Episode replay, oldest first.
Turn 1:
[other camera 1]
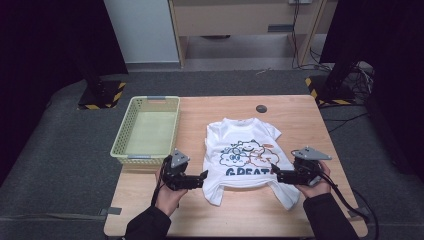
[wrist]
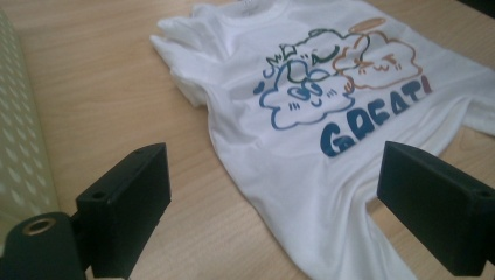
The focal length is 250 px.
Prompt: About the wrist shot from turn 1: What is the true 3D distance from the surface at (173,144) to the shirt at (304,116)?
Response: Roughly 125 mm in a straight line.

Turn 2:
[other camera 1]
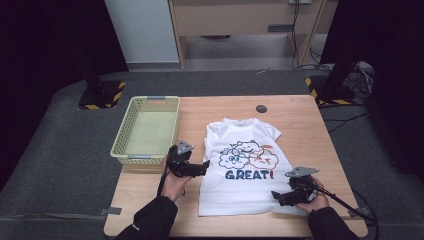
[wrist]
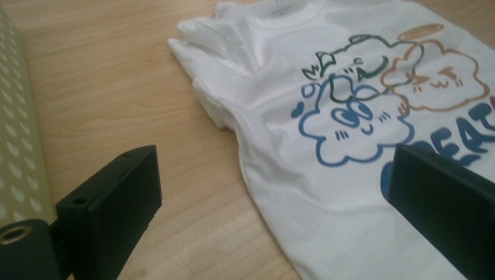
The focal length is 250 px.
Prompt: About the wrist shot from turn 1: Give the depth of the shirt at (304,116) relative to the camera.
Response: 248 mm, roughly.

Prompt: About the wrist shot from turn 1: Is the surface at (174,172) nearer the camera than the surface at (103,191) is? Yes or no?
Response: No.

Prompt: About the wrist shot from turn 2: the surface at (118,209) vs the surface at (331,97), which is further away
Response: The surface at (331,97) is further.

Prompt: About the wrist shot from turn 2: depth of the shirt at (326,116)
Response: Roughly 222 mm from the viewpoint.

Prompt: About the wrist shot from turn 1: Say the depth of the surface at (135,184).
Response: The camera is 72 mm from the surface at (135,184).

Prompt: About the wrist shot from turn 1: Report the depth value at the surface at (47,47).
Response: About 275 mm.

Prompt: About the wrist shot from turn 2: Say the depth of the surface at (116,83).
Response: The camera is 226 mm from the surface at (116,83).

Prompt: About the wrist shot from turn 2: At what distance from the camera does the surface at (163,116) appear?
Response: Estimated at 210 mm.

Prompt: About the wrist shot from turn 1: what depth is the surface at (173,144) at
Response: Around 219 mm.

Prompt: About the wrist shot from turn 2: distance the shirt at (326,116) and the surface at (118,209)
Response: They're about 191 mm apart.

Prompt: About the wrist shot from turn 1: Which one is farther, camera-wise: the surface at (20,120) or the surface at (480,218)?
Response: The surface at (20,120) is the more distant one.

